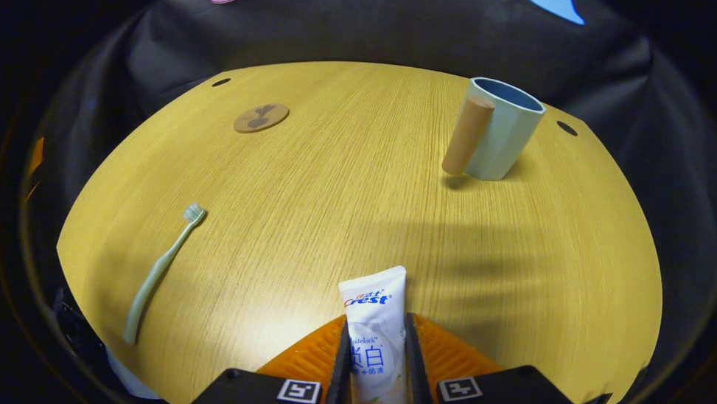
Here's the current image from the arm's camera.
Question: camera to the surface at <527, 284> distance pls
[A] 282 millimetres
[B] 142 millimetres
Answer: [B] 142 millimetres

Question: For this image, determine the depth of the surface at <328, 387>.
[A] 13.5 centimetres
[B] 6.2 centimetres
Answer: [B] 6.2 centimetres

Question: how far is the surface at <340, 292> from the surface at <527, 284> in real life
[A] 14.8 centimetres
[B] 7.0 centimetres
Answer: [A] 14.8 centimetres

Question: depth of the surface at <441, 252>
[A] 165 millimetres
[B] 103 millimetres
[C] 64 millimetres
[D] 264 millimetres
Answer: [A] 165 millimetres

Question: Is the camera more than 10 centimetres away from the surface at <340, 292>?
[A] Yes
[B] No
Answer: [A] Yes

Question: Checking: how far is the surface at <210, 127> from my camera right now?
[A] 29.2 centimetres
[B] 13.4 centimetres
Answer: [A] 29.2 centimetres

